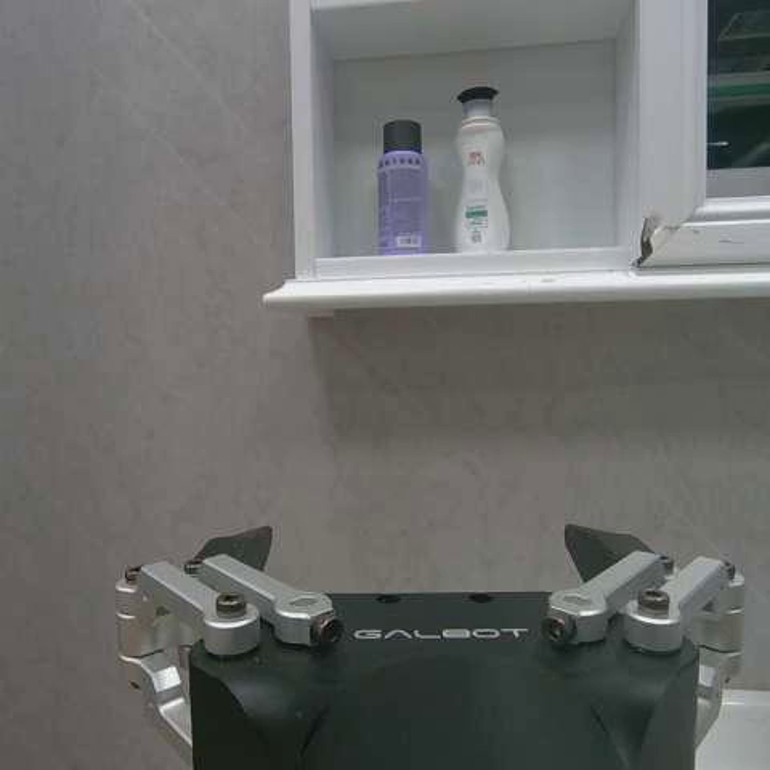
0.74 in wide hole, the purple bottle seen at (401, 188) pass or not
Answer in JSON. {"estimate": false}
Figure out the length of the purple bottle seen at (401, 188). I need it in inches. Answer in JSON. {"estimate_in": 4.8}
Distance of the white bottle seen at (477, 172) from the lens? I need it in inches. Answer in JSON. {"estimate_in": 21.3}
